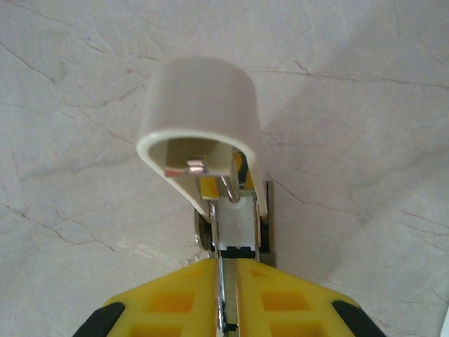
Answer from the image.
Q1. how to center the jaws on the stapler at (200, 105)? left or right, up or down, how much
Report lengths in m. Number only. Use signs: + is left and down.
A1. +0.005, -0.062

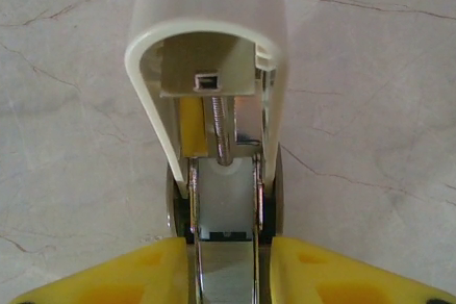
Q2. how to center the jaws on the small cream stapler at (205, 10)? left or right, up or down, how much
Report lengths in m. Number only. Use signs: + is left and down.
A2. +0.003, -0.061

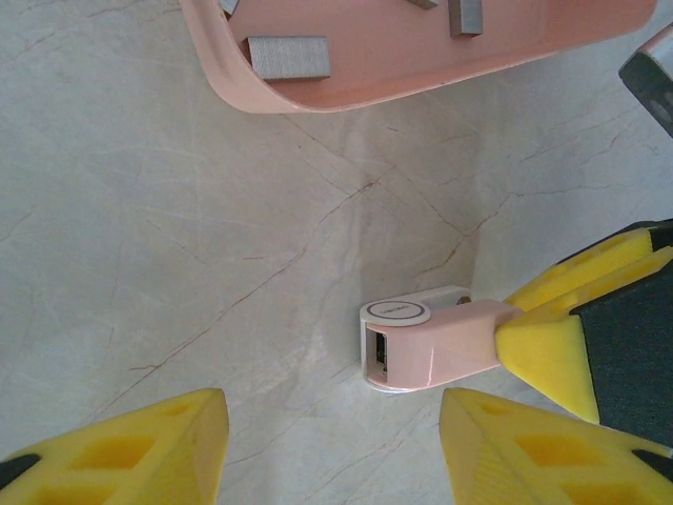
Q3. how to center the jaws on the tray at (421, 63)? left or right, up or down, how much
Report lengths in m. Number only. Count left and down as positive.
A3. -0.034, -0.069

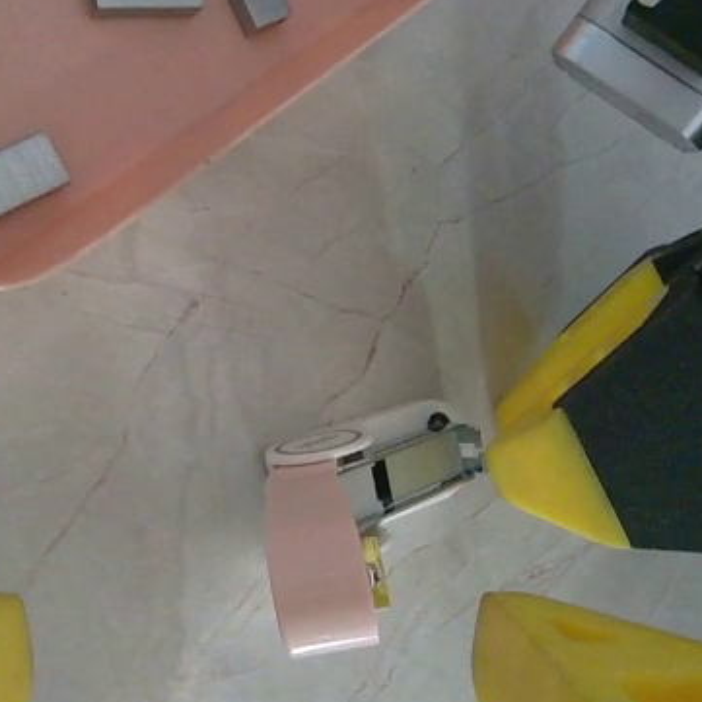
Q4. how to center the jaws on the pink tray at (335, 22)? left or right, up or down, how much
Report lengths in m. Number only. Use signs: + is left and down.
A4. -0.024, -0.060

